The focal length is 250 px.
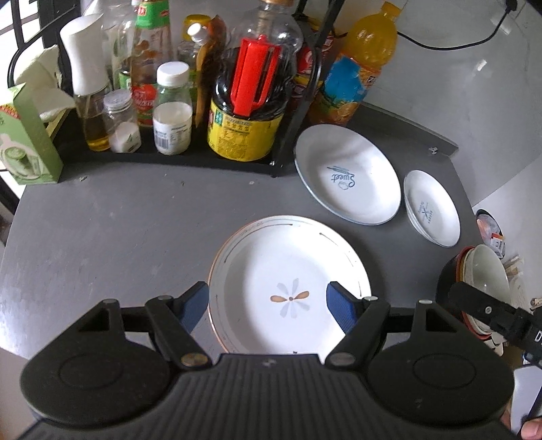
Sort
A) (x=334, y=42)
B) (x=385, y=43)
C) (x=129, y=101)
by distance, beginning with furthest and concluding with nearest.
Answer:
1. (x=334, y=42)
2. (x=385, y=43)
3. (x=129, y=101)

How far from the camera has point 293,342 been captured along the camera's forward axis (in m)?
0.273

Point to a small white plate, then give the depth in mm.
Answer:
(431, 207), 458 mm

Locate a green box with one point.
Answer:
[27, 135]

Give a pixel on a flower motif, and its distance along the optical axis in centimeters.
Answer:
[291, 299], 29.6 centimeters

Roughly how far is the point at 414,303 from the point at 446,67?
1.622 ft

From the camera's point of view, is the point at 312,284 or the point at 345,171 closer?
the point at 312,284

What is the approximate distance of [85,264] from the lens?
0.248 metres

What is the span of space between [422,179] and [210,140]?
0.427 metres

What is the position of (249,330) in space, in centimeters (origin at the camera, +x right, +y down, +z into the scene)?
(-2.2, 11.6, 26.4)

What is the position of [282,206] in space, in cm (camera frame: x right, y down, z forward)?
(1.9, -2.5, 36.1)

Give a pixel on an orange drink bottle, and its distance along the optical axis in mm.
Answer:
[355, 71], 333 mm

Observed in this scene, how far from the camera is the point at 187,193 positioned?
0.329 meters

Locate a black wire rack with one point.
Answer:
[297, 113]

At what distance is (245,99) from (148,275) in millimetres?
228

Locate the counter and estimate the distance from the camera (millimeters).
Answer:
[118,219], 285 millimeters

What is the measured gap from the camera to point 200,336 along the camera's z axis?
257 mm

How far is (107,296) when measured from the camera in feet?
0.797

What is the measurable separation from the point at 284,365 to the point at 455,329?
0.063 metres

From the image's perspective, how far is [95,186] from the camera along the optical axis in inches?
11.51

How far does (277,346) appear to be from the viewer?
10.45 inches

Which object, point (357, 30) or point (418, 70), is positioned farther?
point (418, 70)

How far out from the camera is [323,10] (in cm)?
30.2
